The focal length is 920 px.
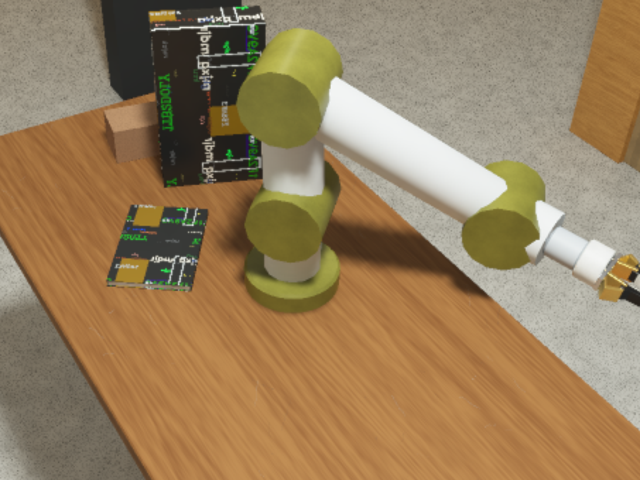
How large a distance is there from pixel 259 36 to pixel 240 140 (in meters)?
0.183

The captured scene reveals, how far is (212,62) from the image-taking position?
1353 mm

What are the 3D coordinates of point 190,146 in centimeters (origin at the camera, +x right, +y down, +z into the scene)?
(-20.3, -14.7, 143.9)

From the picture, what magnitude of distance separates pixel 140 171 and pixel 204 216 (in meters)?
0.171

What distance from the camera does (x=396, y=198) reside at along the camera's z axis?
111.56 inches

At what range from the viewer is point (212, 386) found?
1171mm

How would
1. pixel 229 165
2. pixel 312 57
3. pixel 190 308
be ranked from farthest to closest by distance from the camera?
pixel 229 165 → pixel 190 308 → pixel 312 57

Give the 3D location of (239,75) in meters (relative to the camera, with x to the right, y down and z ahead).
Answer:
(-0.121, -0.246, 1.376)

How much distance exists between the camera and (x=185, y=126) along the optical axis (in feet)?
4.640

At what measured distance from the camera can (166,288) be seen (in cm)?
130.2

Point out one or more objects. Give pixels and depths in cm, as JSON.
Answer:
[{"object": "box", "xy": [133, 132], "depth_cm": 149.9}, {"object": "book", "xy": [158, 249], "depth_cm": 135.1}]

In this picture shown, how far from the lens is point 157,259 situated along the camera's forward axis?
1335mm

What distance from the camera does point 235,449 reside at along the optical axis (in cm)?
109.9

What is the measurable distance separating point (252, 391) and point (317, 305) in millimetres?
171

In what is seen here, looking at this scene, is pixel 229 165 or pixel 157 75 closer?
pixel 157 75

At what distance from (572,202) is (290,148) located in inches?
75.26

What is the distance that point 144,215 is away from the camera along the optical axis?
140.9 centimetres
